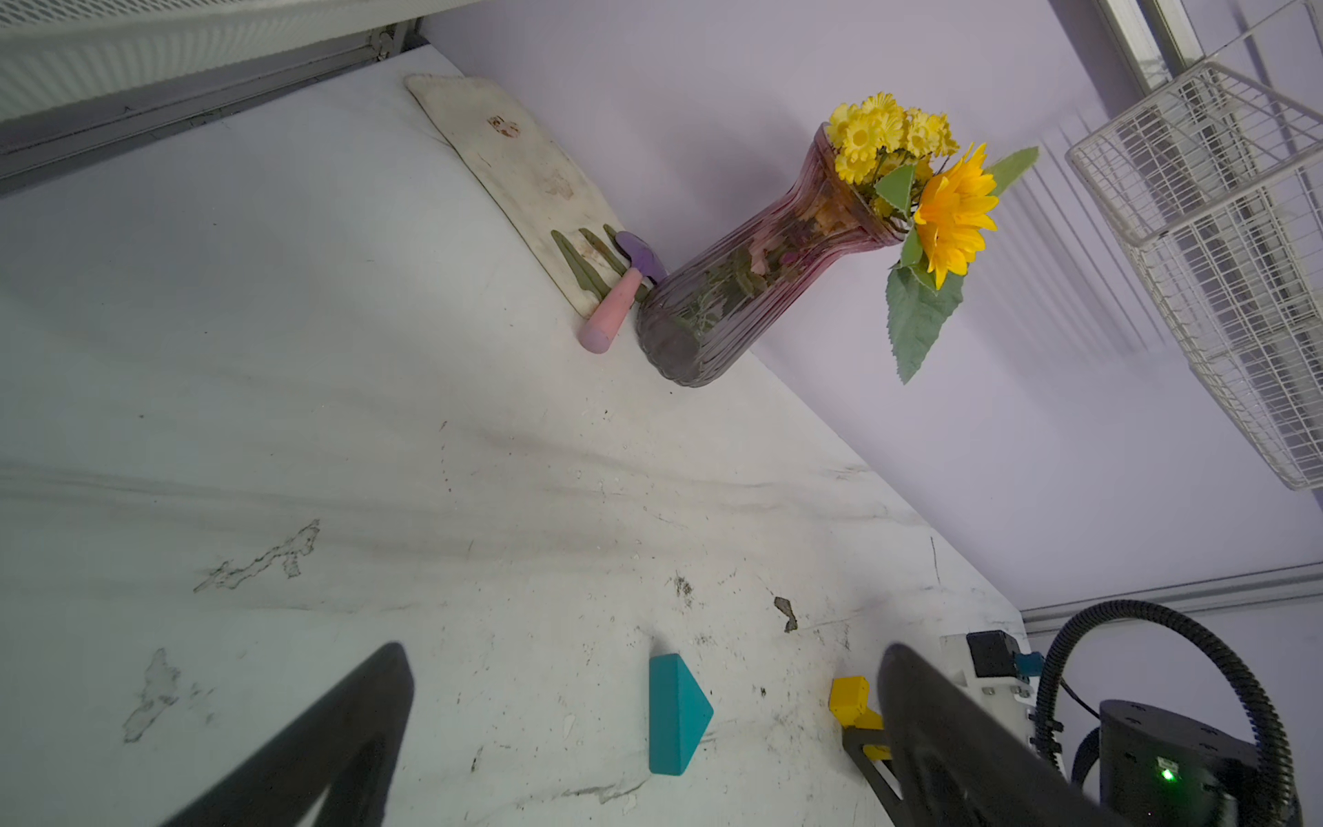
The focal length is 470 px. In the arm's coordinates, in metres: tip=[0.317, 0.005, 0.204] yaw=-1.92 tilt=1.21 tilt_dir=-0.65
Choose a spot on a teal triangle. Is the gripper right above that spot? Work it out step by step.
Teal triangle: pixel (677, 701)
Where the gripper would land: (392, 737)
Offset right in the picture ≈ 0.148 m
Offset up in the picture ≈ 0.019 m
Picture right, in the arm's axes = (cos(yaw), sin(yaw)) = (cos(-1.92), sin(-1.92)) = (-0.342, -0.940)
Picture up, in the arm's axes = (-sin(yaw), cos(yaw)) = (0.940, -0.342)
Move = offset right × picture right + offset up × picture up = 0.148 × (-0.342, -0.940) + 0.019 × (0.940, -0.342) = (-0.033, -0.146) m
New position = tip + move = (0.317, 0.005) + (-0.033, -0.146) = (0.284, -0.141) m
Length of the move = √((-0.033)² + (-0.146)²) = 0.150 m
Lined up (within 0.02 m)? 0.150 ≥ 0.02, so no
